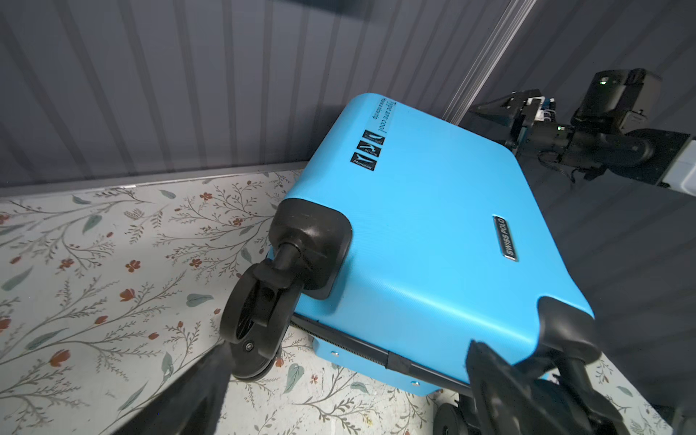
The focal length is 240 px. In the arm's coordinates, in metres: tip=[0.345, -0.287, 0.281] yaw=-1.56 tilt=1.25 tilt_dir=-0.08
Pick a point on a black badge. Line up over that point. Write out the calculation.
Black badge: at (359, 159)
Going straight down, the gripper lands at: (287, 434)
Gap right in the image ≈ 0.026 m
Gap up in the image ≈ 0.202 m
Image right, in the arm's axes = (cos(yaw), sin(yaw)) = (cos(-1.56), sin(-1.56)) = (0.011, -1.000)
Image up, in the arm's axes = (-sin(yaw), cos(yaw)) = (1.000, 0.011)
Move = gap right * image right + gap up * image up = 0.026 * (0.011, -1.000) + 0.202 * (1.000, 0.011) = (0.202, -0.024) m
Target = tip + move = (0.345, -0.287) + (0.202, -0.024) = (0.547, -0.311) m
Distance to move = sqrt(0.202^2 + (-0.024)^2) = 0.203 m
Lined up already (within 0.02 m)? 0.203 >= 0.02, so no
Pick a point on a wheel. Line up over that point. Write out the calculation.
Wheel: at (446, 415)
Going straight down, the gripper lands at: (287, 434)
Gap right in the image ≈ 0.177 m
Gap up in the image ≈ 0.014 m
Image right, in the arm's axes = (cos(yaw), sin(yaw)) = (cos(-1.56), sin(-1.56)) = (0.011, -1.000)
Image up, in the arm's axes = (-sin(yaw), cos(yaw)) = (1.000, 0.011)
Move = gap right * image right + gap up * image up = 0.177 * (0.011, -1.000) + 0.014 * (1.000, 0.011) = (0.016, -0.177) m
Target = tip + move = (0.345, -0.287) + (0.016, -0.177) = (0.361, -0.464) m
Distance to move = sqrt(0.016^2 + (-0.177)^2) = 0.178 m
Lined up already (within 0.02 m)? 0.178 >= 0.02, so no
